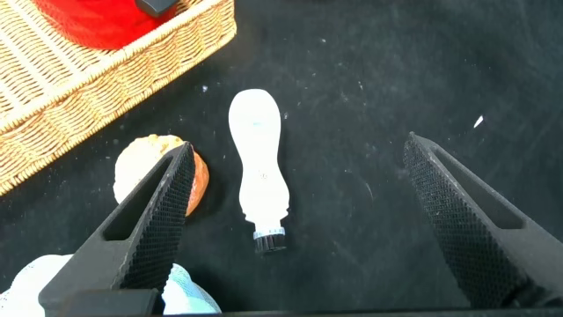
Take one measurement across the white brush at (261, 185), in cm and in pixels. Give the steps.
Physical size ≈ 14.8 cm
Endpoints: (250, 89), (270, 251)
Apparent size = sqrt((270 - 250)^2 + (251 - 89)^2) = 163 px
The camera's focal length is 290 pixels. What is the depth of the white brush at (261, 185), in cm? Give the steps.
Depth = focal length * physical size / apparent size = 290 * 14.8 / 163 = 26.3 cm
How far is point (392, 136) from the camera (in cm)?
31.1
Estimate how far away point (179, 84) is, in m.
0.302
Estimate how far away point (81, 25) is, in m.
0.261
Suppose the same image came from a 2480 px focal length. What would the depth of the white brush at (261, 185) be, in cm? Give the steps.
Depth = focal length * physical size / apparent size = 2480 * 14.8 / 163 = 225.2 cm
